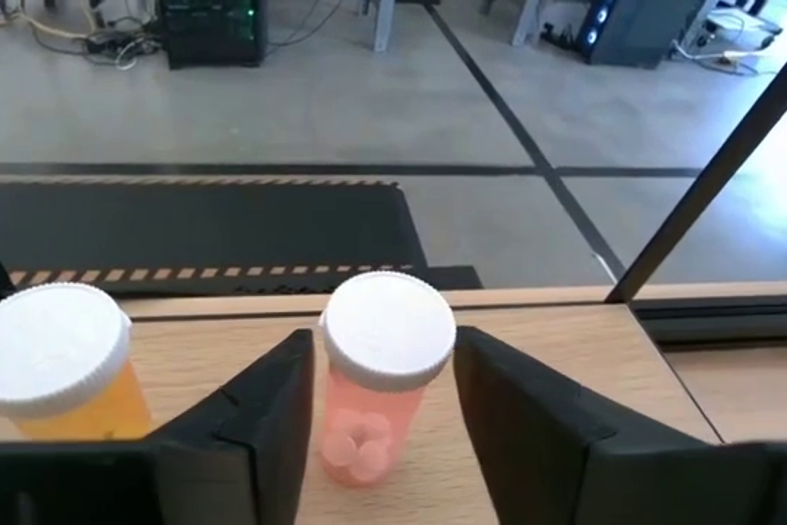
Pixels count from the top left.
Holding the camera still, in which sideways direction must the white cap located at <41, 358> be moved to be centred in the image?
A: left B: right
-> B: right
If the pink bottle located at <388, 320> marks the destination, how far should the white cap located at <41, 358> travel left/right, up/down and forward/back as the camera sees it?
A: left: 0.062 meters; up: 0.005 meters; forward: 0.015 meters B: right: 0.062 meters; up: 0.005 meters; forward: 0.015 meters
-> B: right: 0.062 meters; up: 0.005 meters; forward: 0.015 meters
